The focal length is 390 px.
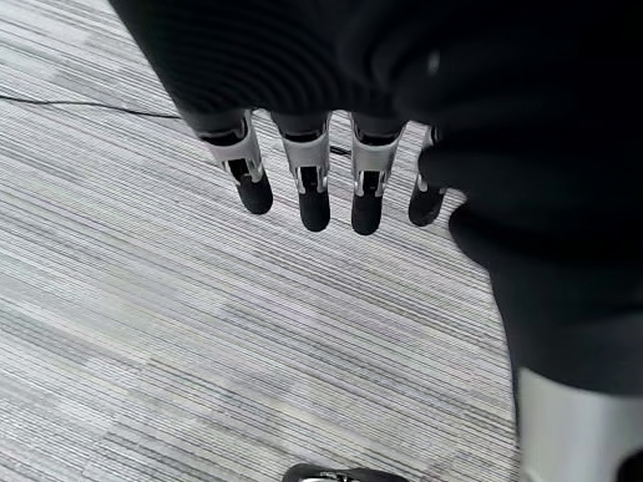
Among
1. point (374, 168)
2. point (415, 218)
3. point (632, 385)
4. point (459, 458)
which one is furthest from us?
point (459, 458)

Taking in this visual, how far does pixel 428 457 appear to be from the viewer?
1.653 feet

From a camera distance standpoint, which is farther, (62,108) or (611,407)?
(62,108)

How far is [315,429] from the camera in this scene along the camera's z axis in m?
0.518

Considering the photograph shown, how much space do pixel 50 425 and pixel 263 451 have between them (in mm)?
283

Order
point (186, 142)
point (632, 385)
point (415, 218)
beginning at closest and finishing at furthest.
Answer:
point (632, 385), point (415, 218), point (186, 142)

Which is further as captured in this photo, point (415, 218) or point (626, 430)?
point (415, 218)

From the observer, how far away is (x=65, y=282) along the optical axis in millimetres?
615

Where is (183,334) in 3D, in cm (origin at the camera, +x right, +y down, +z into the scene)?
(-20.1, 13.9, 57.6)

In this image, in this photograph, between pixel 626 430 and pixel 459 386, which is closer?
pixel 626 430

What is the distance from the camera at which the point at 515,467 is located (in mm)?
498

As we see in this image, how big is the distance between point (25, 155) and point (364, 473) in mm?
752

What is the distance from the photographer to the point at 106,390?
54.2 cm

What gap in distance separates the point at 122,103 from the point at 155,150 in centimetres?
13.0

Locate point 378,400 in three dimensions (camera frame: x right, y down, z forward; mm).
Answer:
(81, 229, 533)

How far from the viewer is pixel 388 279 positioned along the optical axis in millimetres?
608

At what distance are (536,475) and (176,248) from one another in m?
0.629

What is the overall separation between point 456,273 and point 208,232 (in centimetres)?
40.6

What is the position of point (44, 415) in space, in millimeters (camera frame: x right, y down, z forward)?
(-369, 234, 527)

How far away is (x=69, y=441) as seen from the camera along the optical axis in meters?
0.513

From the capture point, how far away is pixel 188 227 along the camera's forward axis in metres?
0.654

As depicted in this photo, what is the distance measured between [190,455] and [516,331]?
1.826 ft

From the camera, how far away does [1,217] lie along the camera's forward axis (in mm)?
666
